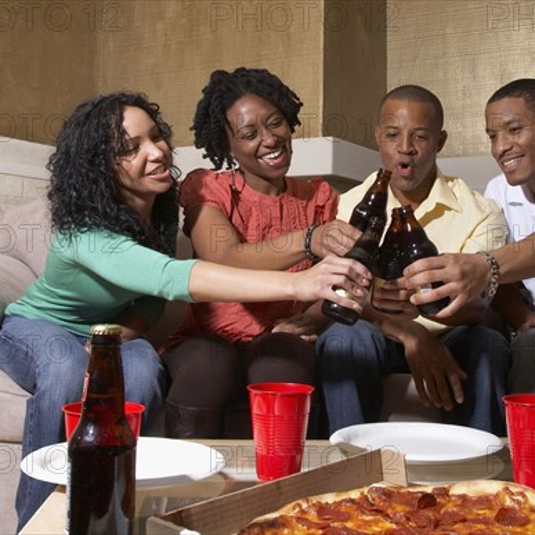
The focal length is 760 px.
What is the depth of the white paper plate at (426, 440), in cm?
113.2
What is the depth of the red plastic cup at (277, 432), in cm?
94.2
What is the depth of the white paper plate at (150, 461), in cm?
97.4
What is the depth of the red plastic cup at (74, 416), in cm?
84.2
